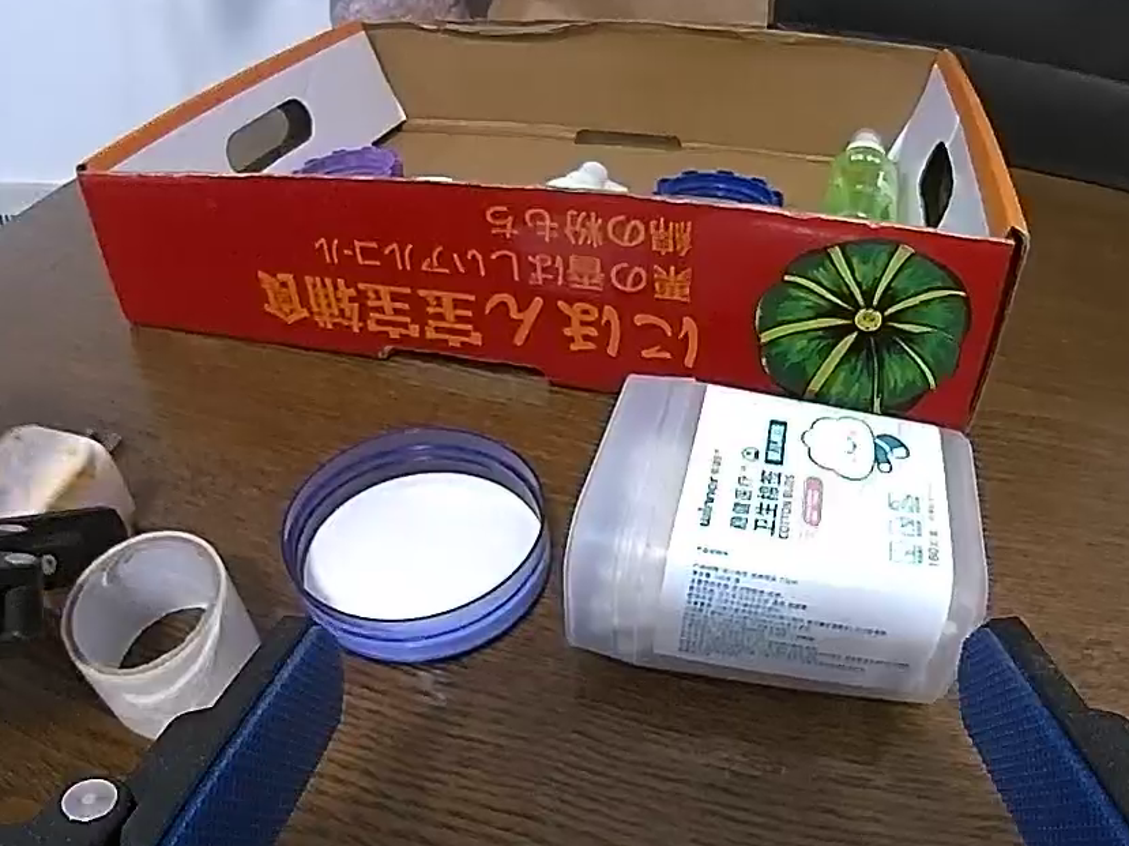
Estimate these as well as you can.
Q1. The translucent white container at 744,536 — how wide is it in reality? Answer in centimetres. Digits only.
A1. 8.3

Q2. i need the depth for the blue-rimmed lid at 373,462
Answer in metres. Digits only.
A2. 0.221

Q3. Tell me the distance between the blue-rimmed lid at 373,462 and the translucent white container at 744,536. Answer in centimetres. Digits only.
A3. 11.4

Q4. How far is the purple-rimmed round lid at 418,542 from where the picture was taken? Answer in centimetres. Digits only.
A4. 20.6

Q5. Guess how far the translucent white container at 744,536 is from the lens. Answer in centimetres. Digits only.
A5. 15.7

